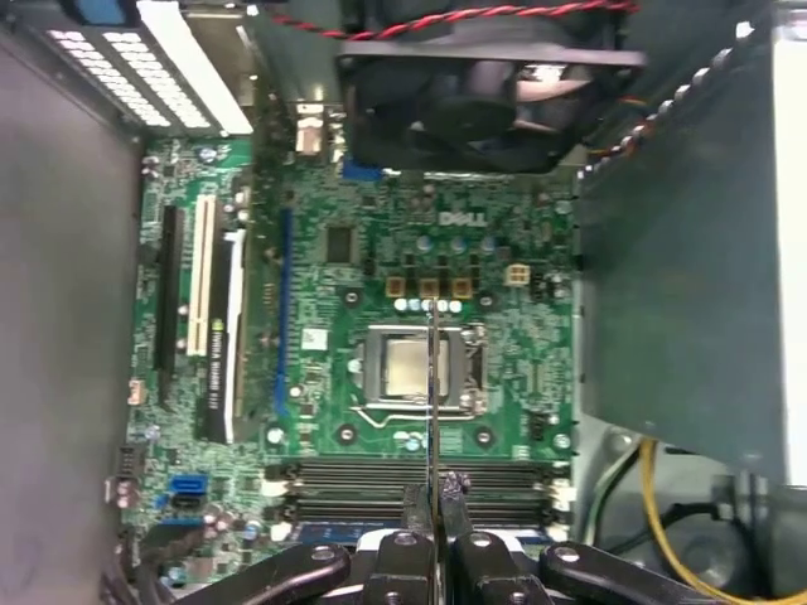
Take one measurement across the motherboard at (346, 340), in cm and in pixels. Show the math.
Real span ≈ 24.3 cm
Edges: (133, 340), (571, 340)
Span in the image = 571 - 133 = 438 px
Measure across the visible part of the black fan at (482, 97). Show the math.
Real span ≈ 9.6 cm
Edges: (345, 108), (624, 87)
Span in the image = sqrt((624 - 345)^2 + (108 - 87)^2) = 280 px
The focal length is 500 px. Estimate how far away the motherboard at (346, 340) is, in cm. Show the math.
Distance from the camera = focal length * real span / span in the image = 500 * 24.3 / 438 = 27.7 cm
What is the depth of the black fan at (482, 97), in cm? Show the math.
Distance from the camera = focal length * real span / span in the image = 500 * 9.6 / 280 = 17.1 cm
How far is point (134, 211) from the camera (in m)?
0.28
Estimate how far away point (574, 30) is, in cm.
14.3
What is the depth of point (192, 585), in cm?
26.1
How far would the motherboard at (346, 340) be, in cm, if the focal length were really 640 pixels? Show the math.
Distance from the camera = focal length * real span / span in the image = 640 * 24.3 / 438 = 35.5 cm
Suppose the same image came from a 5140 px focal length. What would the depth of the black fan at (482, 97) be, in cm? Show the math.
Distance from the camera = focal length * real span / span in the image = 5140 * 9.6 / 280 = 176.2 cm
